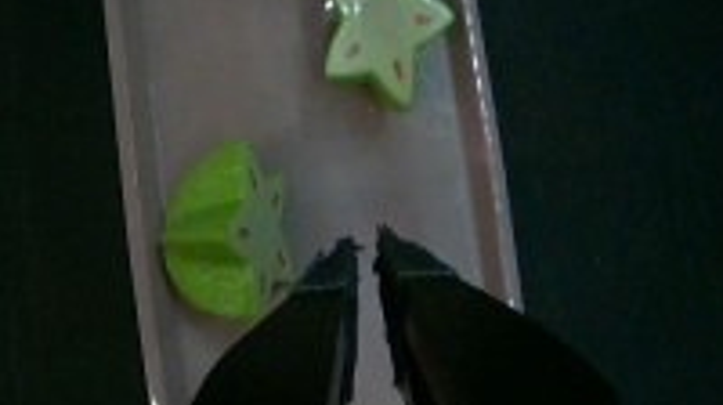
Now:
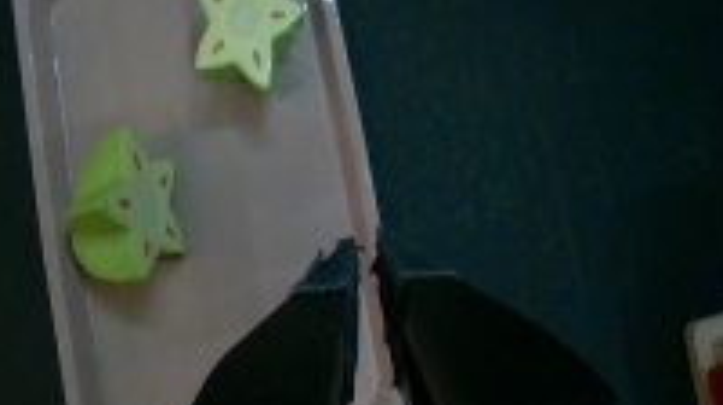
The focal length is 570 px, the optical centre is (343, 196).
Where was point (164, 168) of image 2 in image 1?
[276, 184]
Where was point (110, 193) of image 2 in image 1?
[230, 221]
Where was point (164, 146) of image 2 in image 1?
[271, 152]
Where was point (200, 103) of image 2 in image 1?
[314, 105]
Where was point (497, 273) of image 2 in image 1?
[635, 329]
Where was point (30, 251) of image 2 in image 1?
[116, 259]
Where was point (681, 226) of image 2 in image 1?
out of view
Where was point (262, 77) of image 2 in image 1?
[402, 93]
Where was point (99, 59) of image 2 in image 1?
[198, 43]
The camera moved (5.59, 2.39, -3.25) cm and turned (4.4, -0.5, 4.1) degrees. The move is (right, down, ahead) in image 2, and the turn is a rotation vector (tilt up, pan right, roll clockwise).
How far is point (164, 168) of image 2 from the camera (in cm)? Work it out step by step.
In image 1: (276, 184)
Lens distortion: small
Without the rotation = (276, 184) rotated by (-4.4, 0.5, -4.1) degrees = (282, 232)
Disparity in x = 282 - 164 = 118 px
Pixels from centre = 282 - 343 = -61 px
Depth = (focal length * move right - pixels from centre * move ahead) / disparity = (570 * 5.59 - (-61) * (-3.25)) / 118 = (3186.3 - 198.25) / 118 = 2988.05 / 118 = 25.3 cm
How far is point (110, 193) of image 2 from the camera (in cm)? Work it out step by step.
In image 1: (230, 221)
Lens distortion: small
Without the rotation = (230, 221) rotated by (-4.4, 0.5, -4.1) degrees = (238, 273)
Disparity in x = 238 - 110 = 128 px
Pixels from centre = 238 - 343 = -105 px
Depth = (focal length * move right - pixels from centre * move ahead) / disparity = (570 * 5.59 - (-105) * (-3.25)) / 128 = (3186.3 - 341.25) / 128 = 2845.05 / 128 = 22.2 cm
